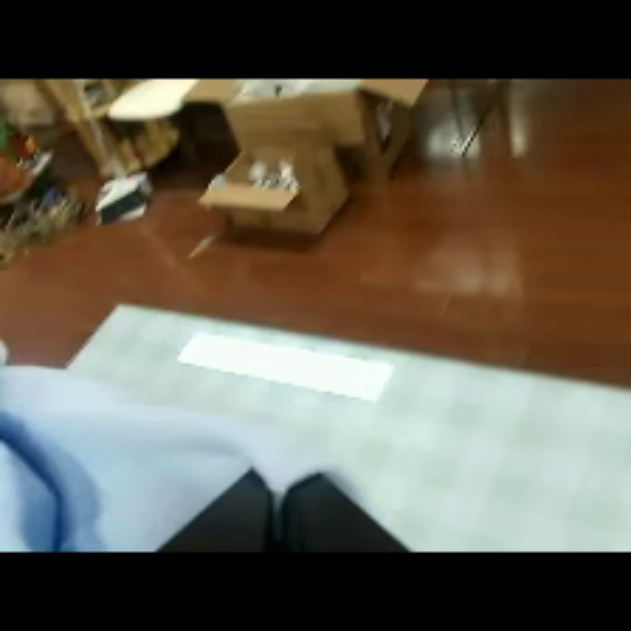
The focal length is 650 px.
[request] Tell me the distance between the camera and the point at (18, 229). Round it. Tell me briefly.
[reply] The camera is 257 centimeters from the point at (18, 229).
[request] I want to know how far the point at (376, 384) is from the camera. Round it. Tell me briefly.
[reply] It's about 78 centimeters away.
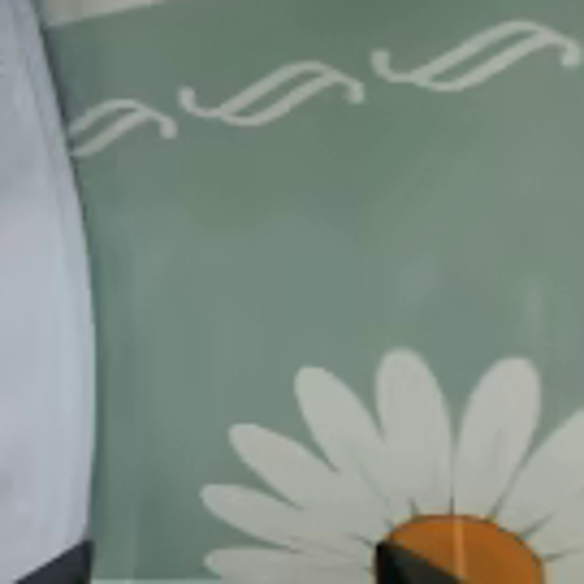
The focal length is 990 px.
[request] Tell me the distance between the camera and the point at (465, 300). Round it. Tell me briefly.
[reply] The camera is 20 centimeters from the point at (465, 300).
[request] I want to know how far the point at (101, 573) is from the camera. Round it. Tell me briefly.
[reply] It's about 26 centimeters away.
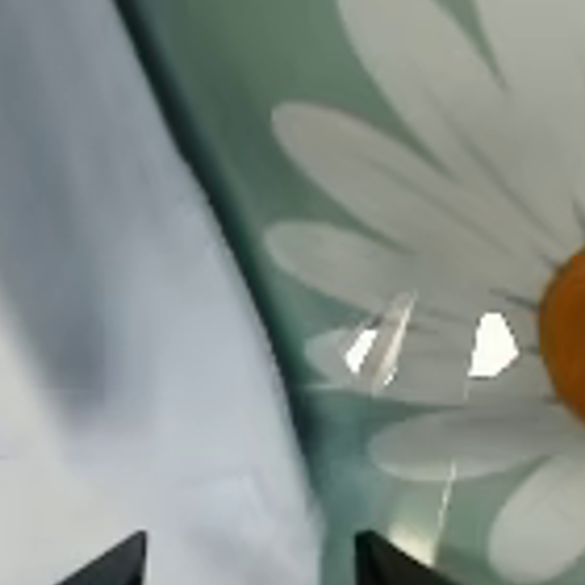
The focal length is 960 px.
[request] Tell me the distance between the camera and the point at (298, 436). Round it. Tell me briefly.
[reply] The camera is 18 centimeters from the point at (298, 436).
[request] I want to know how far the point at (85, 290) is from the camera. Round it. Tell me briefly.
[reply] It's about 18 centimeters away.
